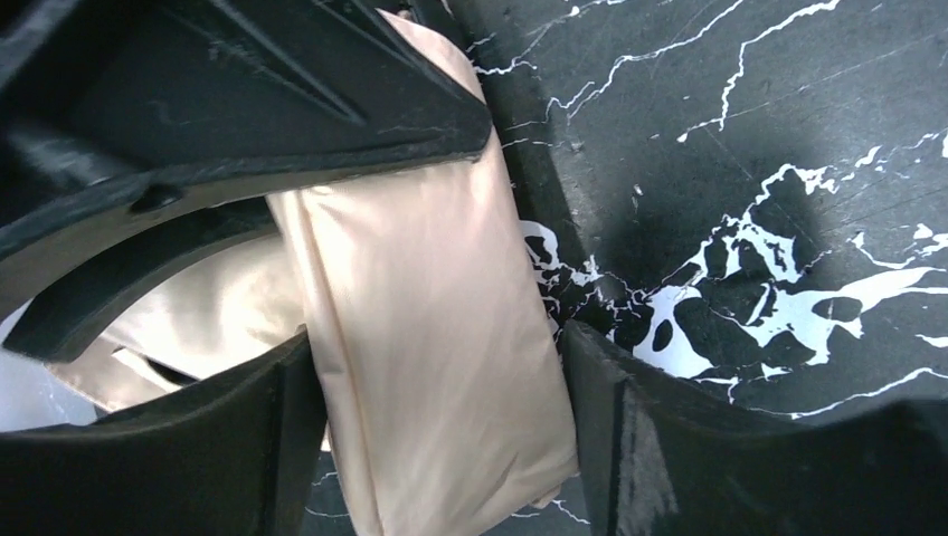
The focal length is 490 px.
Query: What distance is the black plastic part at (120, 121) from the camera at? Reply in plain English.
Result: Roughly 8.4 centimeters from the viewpoint.
